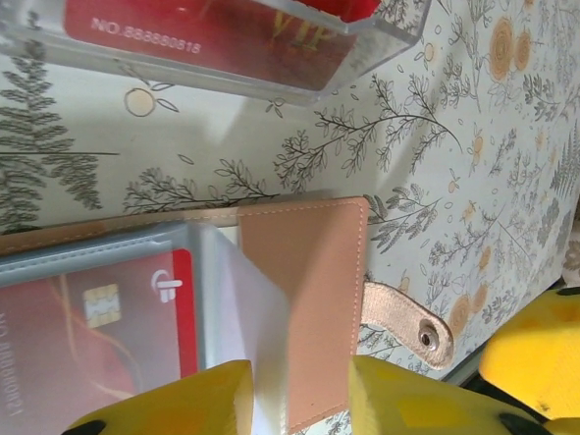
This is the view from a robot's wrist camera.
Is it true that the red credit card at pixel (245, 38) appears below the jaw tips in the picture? no
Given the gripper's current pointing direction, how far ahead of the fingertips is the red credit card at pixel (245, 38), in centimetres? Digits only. 5.0
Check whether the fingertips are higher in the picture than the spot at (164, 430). yes
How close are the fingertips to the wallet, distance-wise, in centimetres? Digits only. 6.1
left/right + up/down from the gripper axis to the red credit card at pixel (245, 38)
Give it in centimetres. left 1.5; up 7.5
